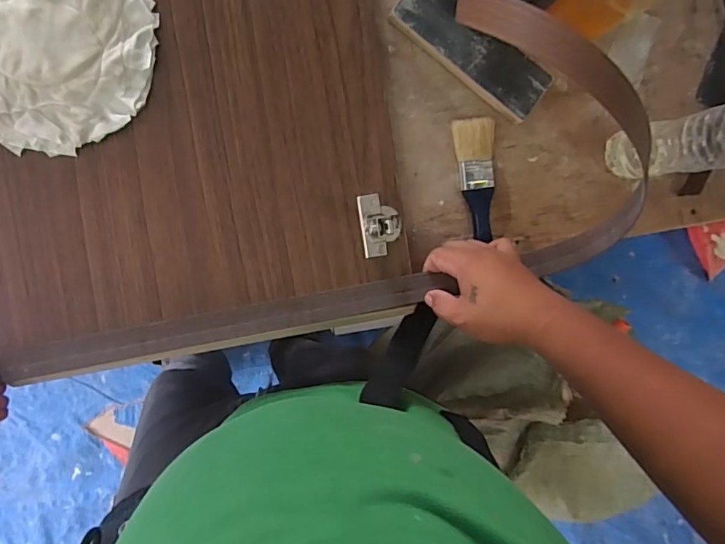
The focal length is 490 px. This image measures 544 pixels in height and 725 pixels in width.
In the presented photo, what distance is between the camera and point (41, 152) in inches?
16.80

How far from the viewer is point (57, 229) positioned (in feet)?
1.428

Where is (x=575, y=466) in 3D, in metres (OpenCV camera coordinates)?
(0.317, 0.288, 0.776)

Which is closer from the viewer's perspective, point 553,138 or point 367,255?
point 367,255

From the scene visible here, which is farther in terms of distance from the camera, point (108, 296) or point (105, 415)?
point (105, 415)

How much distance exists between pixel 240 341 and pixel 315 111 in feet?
0.778

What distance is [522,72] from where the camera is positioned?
1.652 ft

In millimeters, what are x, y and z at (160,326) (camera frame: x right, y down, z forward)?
(-192, 51, 459)

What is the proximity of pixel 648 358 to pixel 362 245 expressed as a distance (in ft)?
0.831

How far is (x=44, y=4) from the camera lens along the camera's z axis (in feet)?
1.318

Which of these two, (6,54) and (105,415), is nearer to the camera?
(6,54)

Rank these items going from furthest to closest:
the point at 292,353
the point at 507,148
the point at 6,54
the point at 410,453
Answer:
the point at 292,353 → the point at 507,148 → the point at 6,54 → the point at 410,453

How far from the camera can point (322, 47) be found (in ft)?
1.522

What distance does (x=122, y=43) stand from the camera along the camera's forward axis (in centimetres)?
42.1

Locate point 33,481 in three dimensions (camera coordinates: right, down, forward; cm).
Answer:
(-80.9, 51.2, 119.6)

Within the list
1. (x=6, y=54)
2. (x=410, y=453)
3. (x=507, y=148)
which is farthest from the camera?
(x=507, y=148)

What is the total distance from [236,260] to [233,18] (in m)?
0.230

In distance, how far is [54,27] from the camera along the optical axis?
401 millimetres

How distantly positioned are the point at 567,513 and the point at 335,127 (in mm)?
670

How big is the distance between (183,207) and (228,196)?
0.043m

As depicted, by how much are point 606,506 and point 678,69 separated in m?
0.643

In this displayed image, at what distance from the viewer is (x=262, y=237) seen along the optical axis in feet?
1.543

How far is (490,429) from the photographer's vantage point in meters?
0.754
